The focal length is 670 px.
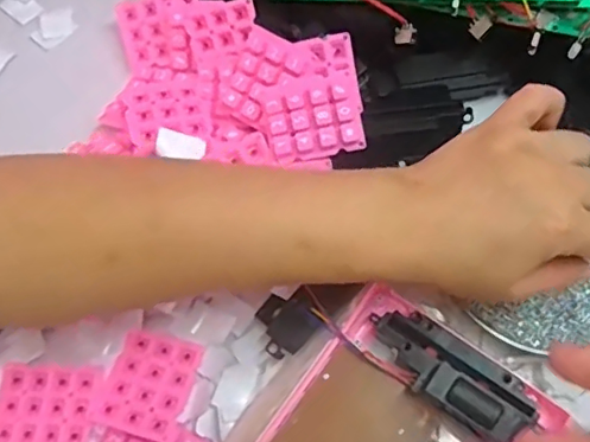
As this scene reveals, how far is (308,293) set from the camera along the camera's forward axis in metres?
0.40

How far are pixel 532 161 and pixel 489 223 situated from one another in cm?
4.1

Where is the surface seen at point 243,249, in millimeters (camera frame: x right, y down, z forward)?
(-23, 13, 308)

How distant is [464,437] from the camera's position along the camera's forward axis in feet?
1.19

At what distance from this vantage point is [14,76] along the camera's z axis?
1.648 ft

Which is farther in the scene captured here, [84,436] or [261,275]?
[84,436]

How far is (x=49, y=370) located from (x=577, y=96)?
0.38m

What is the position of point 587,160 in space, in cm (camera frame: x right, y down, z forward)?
(15.3, -3.2, 33.5)

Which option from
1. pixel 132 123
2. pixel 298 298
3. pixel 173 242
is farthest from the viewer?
pixel 132 123

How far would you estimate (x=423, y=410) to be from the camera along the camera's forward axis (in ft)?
1.18

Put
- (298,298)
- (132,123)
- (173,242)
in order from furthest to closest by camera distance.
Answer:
1. (132,123)
2. (298,298)
3. (173,242)

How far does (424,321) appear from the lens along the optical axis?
36.9 centimetres

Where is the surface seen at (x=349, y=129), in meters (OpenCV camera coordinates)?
(0.034, -0.057, 0.413)

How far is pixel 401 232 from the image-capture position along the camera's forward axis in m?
0.31

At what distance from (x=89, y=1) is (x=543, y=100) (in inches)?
13.80

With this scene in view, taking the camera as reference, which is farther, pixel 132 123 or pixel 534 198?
pixel 132 123

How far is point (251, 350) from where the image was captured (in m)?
0.42

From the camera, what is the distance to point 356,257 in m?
0.31

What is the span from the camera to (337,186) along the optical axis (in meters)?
0.32

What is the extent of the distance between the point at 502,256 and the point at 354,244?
7.1 cm

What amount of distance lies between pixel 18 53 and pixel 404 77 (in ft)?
0.92

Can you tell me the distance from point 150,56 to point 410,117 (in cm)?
19.1

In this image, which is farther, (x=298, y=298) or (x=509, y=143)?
(x=298, y=298)
